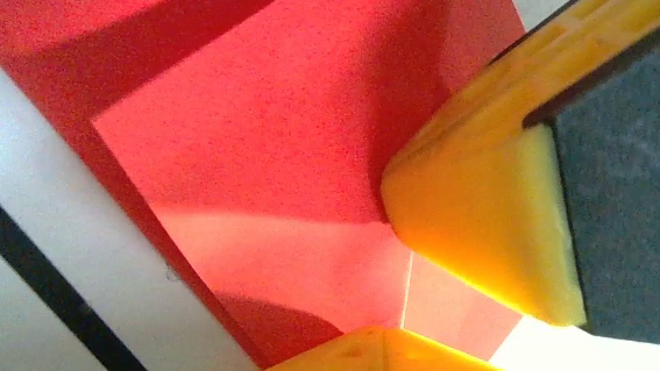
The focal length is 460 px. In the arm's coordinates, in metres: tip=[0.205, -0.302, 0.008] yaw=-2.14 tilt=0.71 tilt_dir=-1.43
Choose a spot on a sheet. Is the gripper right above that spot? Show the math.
Sheet: at (290, 136)
Going straight down, the gripper lands at: (374, 351)
Error right in the picture ≈ -0.019 m
Error up in the picture ≈ 0.044 m
Picture right, in the arm's axes = (cos(yaw), sin(yaw)) = (cos(-2.14), sin(-2.14)) = (-0.539, -0.842)
Picture up, in the arm's axes = (-sin(yaw), cos(yaw)) = (0.842, -0.539)
Move = error right × picture right + error up × picture up = -0.019 × (-0.539, -0.842) + 0.044 × (0.842, -0.539) = (0.047, -0.008) m
Goal = tip + move = (0.205, -0.302) + (0.047, -0.008) = (0.252, -0.310) m
Length of the move = √(0.047² + (-0.008)²) = 0.048 m
Lined up (within 0.02 m)? 0.048 ≥ 0.02, so no
